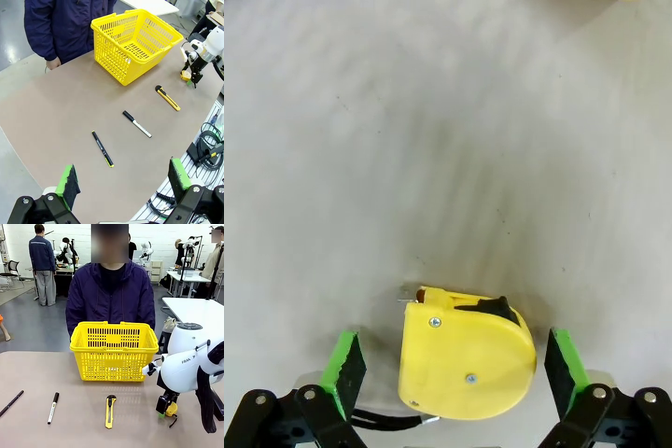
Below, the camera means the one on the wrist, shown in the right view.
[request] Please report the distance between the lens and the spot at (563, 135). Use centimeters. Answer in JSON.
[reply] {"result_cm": 12.3}
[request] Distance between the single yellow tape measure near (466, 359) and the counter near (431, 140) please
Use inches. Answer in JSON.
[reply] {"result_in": 3.4}
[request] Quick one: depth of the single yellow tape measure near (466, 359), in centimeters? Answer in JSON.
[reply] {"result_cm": 12.7}
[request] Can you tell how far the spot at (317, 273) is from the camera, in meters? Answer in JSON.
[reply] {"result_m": 0.141}
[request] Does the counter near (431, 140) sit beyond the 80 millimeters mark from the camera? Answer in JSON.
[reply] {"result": true}
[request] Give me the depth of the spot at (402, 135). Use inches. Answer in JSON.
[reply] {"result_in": 4.9}
